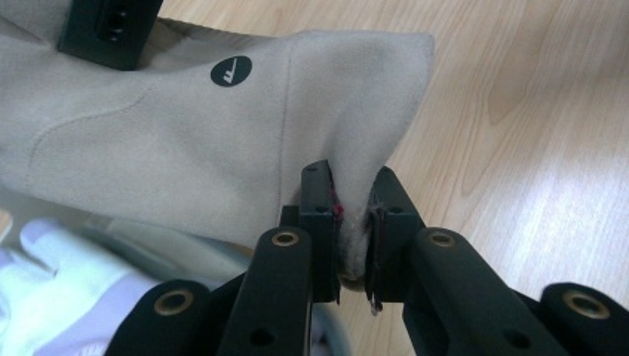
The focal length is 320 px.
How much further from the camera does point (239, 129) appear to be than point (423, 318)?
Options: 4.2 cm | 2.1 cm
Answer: 4.2 cm
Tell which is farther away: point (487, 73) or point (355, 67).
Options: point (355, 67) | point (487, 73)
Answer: point (487, 73)
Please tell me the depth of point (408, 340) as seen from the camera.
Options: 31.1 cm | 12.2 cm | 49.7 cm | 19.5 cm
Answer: 19.5 cm
